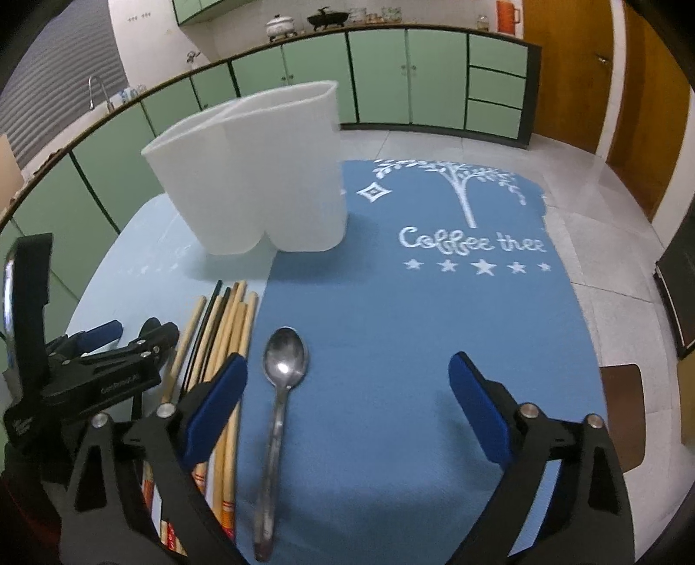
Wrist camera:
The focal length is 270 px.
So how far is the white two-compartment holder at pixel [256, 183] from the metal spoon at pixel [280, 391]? ~13.8 cm
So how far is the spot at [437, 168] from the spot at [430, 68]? ~152.1 cm
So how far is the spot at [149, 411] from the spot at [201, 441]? ~14.1 cm
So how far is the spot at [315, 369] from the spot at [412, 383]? ~5.9 cm
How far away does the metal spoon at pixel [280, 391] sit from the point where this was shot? ~14.6 cm
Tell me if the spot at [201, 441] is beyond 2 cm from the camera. Yes
